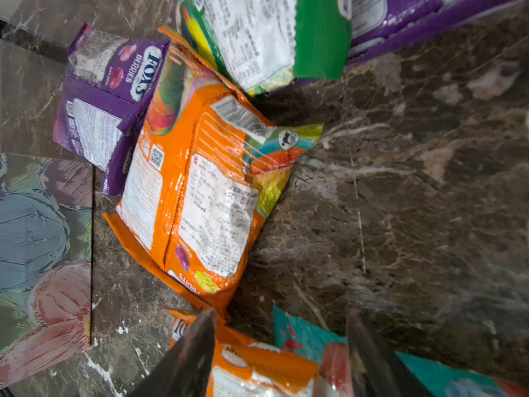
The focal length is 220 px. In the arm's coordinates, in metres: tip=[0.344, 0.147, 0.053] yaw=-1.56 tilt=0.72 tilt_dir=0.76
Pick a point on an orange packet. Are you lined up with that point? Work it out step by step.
Orange packet: pixel (196, 193)
Where the gripper would land if it went straight down: (314, 290)
Offset right in the image ≈ -0.056 m
Offset up in the image ≈ 0.054 m
Image right, in the arm's axes = (cos(yaw), sin(yaw)) = (cos(-1.56), sin(-1.56)) = (0.011, -1.000)
Image up, in the arm's axes = (-sin(yaw), cos(yaw)) = (1.000, 0.011)
Move = offset right × image right + offset up × image up = -0.056 × (0.011, -1.000) + 0.054 × (1.000, 0.011) = (0.053, 0.057) m
New position = tip + move = (0.344, 0.147) + (0.053, 0.057) = (0.397, 0.204) m
Length of the move = √(0.053² + 0.057²) = 0.078 m
Lined up (within 0.02 m)? 0.078 ≥ 0.02, so no
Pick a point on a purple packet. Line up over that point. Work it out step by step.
Purple packet: pixel (107, 103)
Where the gripper would land if it went straight down: (314, 290)
Offset right in the image ≈ -0.169 m
Offset up in the image ≈ 0.127 m
Image right, in the arm's axes = (cos(yaw), sin(yaw)) = (cos(-1.56), sin(-1.56)) = (0.011, -1.000)
Image up, in the arm's axes = (-sin(yaw), cos(yaw)) = (1.000, 0.011)
Move = offset right × image right + offset up × image up = -0.169 × (0.011, -1.000) + 0.127 × (1.000, 0.011) = (0.125, 0.170) m
New position = tip + move = (0.344, 0.147) + (0.125, 0.170) = (0.469, 0.317) m
Length of the move = √(0.125² + 0.170²) = 0.211 m
Lined up before moving (within 0.02 m)? 0.211 ≥ 0.02, so no
